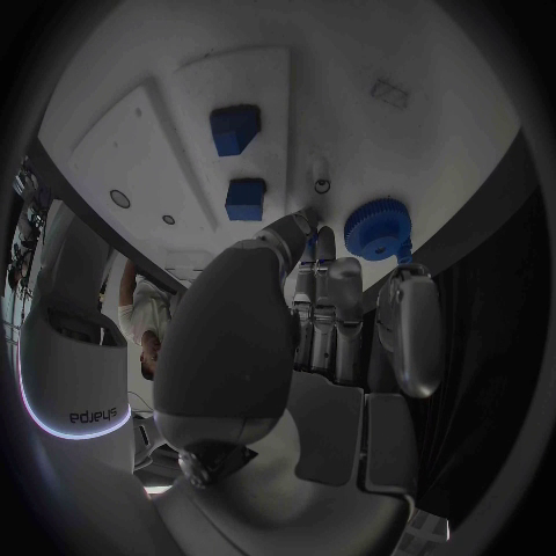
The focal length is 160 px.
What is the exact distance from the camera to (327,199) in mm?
107

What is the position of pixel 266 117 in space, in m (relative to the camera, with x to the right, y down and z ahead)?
(-0.006, -0.058, 0.057)

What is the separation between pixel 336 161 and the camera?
3.17 inches

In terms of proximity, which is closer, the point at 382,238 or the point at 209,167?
the point at 209,167

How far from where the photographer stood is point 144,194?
3.53 inches

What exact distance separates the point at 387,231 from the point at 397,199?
0.071 feet

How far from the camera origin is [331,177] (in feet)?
0.30

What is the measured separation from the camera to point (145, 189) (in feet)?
0.28

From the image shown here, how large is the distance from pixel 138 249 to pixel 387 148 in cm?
30.6

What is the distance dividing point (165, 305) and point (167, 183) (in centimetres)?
131.5

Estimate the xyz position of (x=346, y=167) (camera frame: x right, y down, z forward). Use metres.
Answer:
(0.040, -0.054, 0.082)

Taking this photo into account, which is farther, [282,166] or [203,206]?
[203,206]

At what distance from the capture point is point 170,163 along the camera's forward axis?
0.241 feet

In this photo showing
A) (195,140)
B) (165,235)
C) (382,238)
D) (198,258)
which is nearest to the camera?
(195,140)

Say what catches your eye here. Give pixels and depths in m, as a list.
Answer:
- blue gear [377,225]: 0.103 m

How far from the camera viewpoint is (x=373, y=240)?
0.11 m

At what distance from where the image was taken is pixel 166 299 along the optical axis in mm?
1129
